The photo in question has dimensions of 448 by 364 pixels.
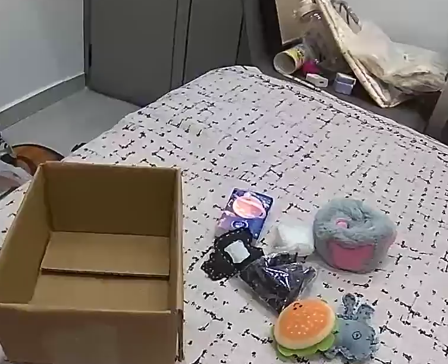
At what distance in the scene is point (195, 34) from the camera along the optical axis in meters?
1.590

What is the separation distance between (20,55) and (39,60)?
0.111 metres

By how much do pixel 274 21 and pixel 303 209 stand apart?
65.7 centimetres

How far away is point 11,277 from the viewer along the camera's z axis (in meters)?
0.353

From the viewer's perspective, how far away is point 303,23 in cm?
114.8

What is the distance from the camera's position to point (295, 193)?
0.611 metres

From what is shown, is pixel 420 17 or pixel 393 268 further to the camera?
pixel 420 17

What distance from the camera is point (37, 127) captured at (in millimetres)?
1609

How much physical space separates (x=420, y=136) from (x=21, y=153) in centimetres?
124.6

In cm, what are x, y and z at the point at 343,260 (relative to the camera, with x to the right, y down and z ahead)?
(13.8, 8.5, 48.7)

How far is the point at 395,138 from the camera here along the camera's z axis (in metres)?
0.815

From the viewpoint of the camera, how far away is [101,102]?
184.6 centimetres

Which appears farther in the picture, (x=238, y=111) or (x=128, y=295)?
(x=238, y=111)

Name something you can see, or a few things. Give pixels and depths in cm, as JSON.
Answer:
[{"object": "hamburger plush", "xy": [304, 327], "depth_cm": 38.1}, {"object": "blue bunny plush", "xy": [356, 332], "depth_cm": 39.6}, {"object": "checked blanket", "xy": [359, 154], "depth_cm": 74.5}, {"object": "purple packet", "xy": [246, 213], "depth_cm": 53.5}, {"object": "black pouch", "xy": [231, 252], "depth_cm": 48.5}, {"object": "white packet", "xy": [291, 237], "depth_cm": 50.0}]

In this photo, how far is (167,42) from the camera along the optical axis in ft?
5.432

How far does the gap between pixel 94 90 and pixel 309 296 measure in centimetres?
171.2

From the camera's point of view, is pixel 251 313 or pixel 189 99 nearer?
pixel 251 313

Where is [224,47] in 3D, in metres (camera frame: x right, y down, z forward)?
(0.008, -0.489, 1.562)
